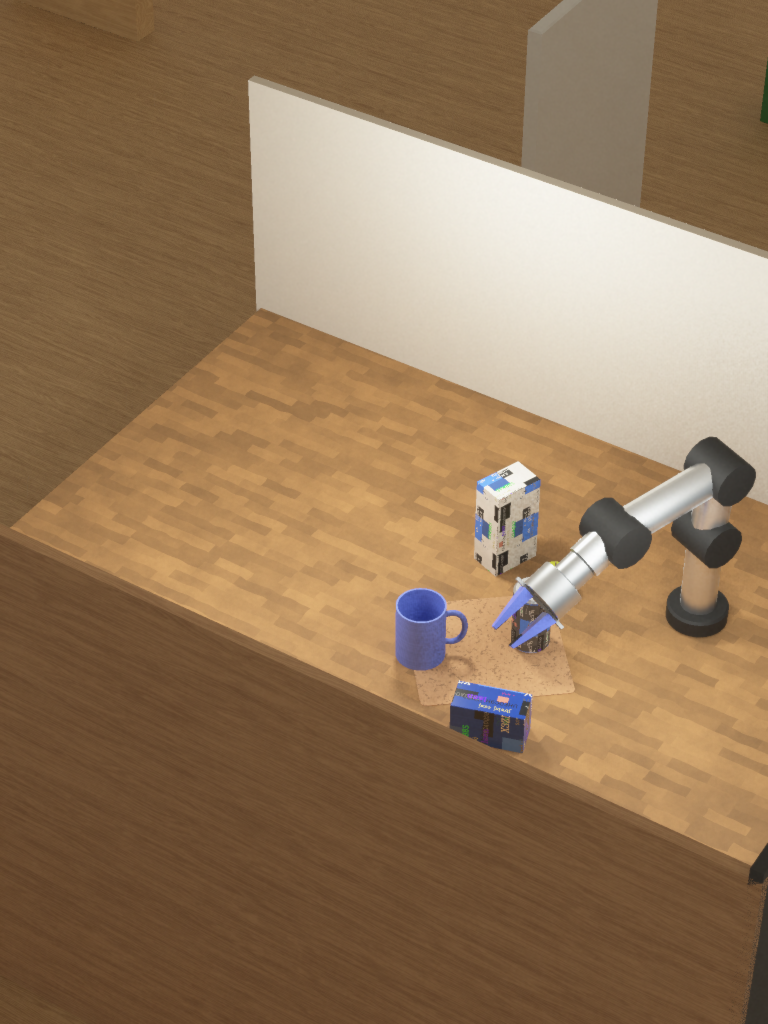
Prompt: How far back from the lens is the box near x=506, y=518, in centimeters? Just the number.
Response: 420

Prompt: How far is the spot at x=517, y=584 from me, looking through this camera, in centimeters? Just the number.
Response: 408

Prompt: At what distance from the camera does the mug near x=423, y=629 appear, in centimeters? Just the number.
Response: 404

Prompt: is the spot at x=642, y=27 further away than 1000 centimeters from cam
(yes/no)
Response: no

